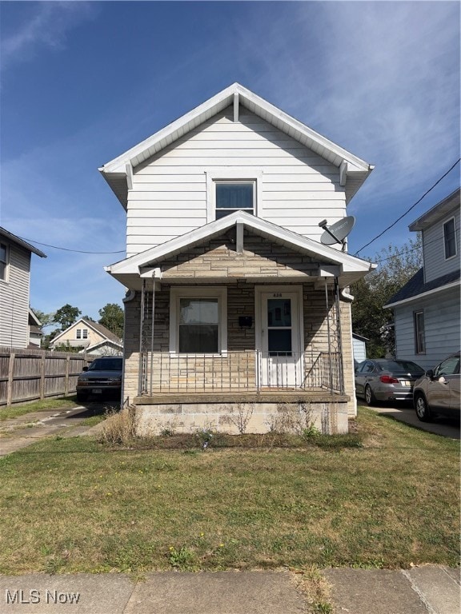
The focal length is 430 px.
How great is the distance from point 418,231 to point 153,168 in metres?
11.3

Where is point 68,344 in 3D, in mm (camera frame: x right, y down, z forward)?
(-18813, 4320, 50344)

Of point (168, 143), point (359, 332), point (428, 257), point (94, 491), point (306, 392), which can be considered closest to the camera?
point (94, 491)

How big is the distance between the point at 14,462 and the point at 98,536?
3.40 metres

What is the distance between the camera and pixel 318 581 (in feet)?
10.4

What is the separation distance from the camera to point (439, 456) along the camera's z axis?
665cm

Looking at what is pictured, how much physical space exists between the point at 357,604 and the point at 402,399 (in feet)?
35.2

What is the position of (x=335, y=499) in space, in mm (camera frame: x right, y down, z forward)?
(1144, 2092, 4715)

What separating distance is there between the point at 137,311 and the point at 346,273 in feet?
15.6

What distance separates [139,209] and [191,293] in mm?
2330

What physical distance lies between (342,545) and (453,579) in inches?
32.7

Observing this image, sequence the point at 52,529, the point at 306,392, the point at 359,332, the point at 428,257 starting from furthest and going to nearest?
the point at 359,332, the point at 428,257, the point at 306,392, the point at 52,529

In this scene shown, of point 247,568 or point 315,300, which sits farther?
point 315,300

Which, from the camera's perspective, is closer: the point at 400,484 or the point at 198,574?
the point at 198,574

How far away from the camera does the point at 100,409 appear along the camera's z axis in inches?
533

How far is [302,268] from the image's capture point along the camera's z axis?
862 cm

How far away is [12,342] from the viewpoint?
66.0 ft

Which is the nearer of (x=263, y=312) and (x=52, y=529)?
(x=52, y=529)

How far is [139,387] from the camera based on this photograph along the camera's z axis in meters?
8.38

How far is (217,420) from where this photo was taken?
8.08 meters

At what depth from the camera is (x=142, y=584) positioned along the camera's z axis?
3.15m

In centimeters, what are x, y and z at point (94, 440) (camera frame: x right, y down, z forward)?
(-245, 242, 782)

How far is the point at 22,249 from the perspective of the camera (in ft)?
66.7
